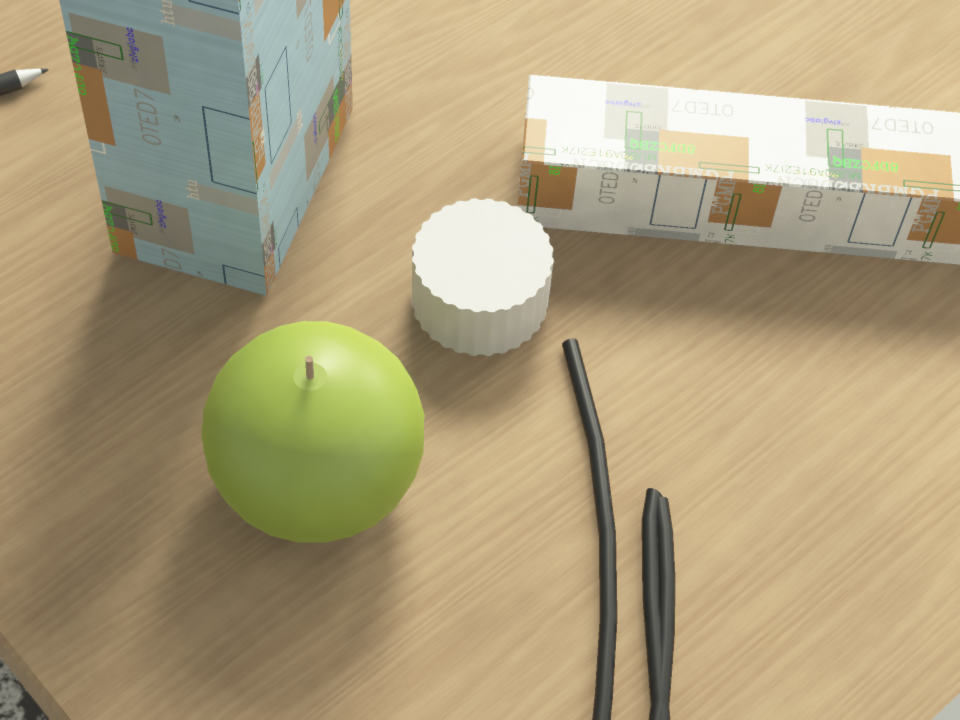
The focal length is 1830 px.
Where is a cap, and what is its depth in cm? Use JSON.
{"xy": [481, 276], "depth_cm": 66.0}
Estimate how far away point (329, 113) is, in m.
0.703
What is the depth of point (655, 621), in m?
0.612
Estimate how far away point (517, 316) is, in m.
0.660
